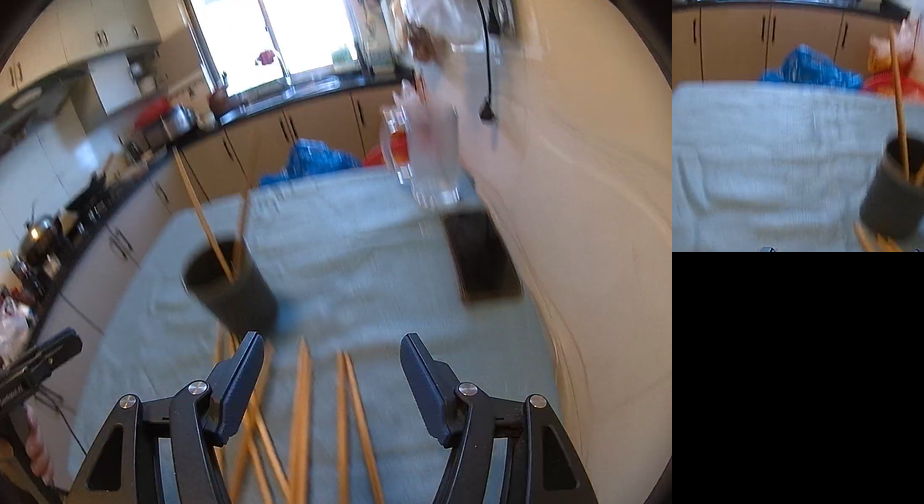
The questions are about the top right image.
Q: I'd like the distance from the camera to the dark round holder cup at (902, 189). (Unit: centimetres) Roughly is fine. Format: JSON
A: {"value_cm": 23}
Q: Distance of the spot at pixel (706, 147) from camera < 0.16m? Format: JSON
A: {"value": false}
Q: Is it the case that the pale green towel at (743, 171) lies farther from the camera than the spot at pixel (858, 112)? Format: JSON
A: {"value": false}
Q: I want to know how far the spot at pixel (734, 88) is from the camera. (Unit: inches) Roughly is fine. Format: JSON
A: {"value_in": 21}
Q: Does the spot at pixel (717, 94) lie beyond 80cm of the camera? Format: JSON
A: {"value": false}
